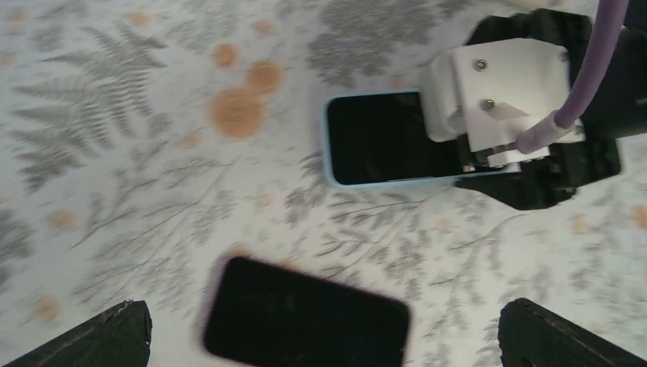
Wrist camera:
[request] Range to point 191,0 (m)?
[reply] 0.330 metres.
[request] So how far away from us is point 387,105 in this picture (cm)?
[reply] 29.6 centimetres.
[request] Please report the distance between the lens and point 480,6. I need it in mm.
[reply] 379 millimetres.
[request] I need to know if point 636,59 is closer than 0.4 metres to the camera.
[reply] Yes.
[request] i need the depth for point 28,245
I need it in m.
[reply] 0.257 metres.
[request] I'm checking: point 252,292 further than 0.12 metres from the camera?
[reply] Yes.
